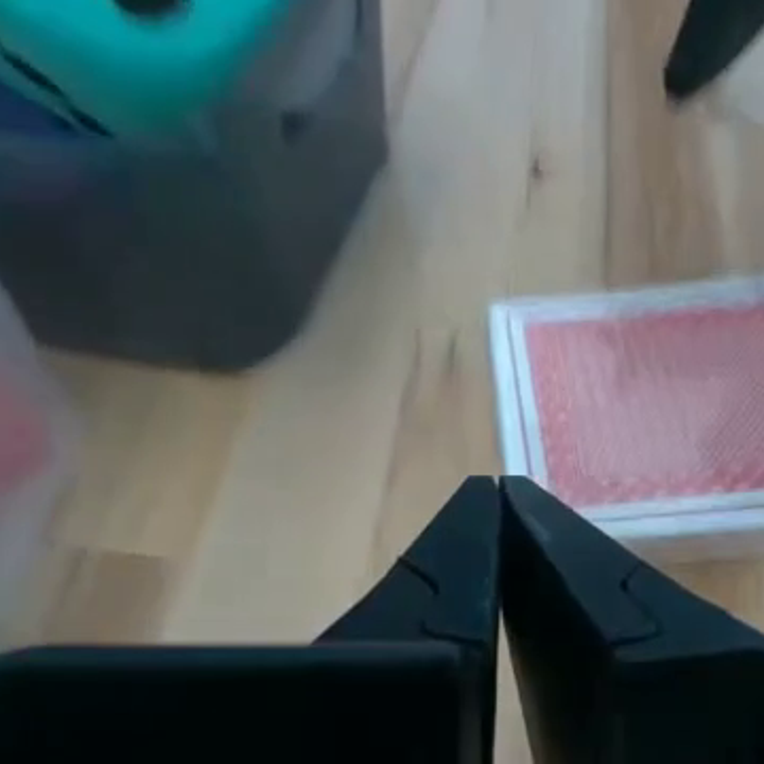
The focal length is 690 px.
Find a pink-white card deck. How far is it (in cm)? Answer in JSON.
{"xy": [714, 417], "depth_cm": 15.3}
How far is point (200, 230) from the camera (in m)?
0.151
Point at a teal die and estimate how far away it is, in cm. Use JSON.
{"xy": [124, 62], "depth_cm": 14.1}
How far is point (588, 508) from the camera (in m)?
0.143
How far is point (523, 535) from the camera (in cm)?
8.5
